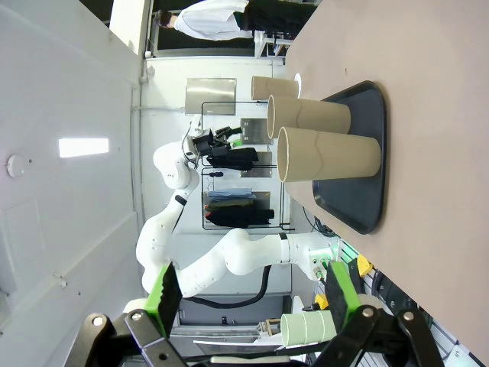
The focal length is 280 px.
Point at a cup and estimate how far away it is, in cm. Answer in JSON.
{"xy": [309, 154], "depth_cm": 38.8}
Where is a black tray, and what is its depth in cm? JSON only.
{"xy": [354, 200], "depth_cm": 50.7}
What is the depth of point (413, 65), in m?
0.297
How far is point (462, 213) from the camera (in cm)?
23.3
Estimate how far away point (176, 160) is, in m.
0.945
